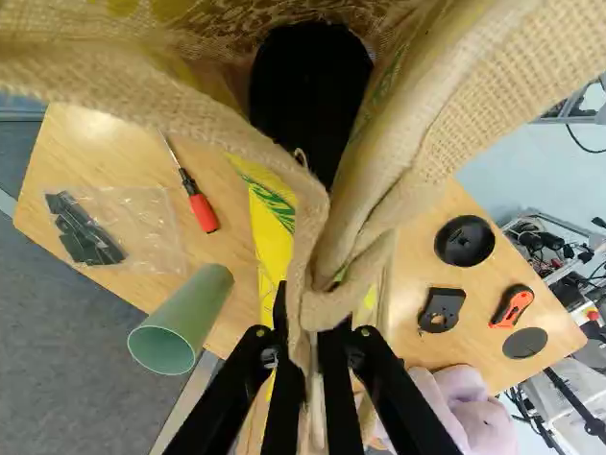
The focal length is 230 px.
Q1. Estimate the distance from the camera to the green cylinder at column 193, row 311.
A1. 12.9 inches

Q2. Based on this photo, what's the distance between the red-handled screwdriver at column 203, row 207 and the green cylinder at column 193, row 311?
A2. 6.5 inches

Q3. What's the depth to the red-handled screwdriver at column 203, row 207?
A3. 15.3 inches

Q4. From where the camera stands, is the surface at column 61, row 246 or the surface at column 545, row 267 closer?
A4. the surface at column 61, row 246

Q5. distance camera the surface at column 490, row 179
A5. 39.2 inches

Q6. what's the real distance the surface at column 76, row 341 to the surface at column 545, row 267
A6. 56.6 inches

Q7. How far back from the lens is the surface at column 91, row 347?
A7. 16.8 inches

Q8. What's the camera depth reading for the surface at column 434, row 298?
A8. 16.4 inches

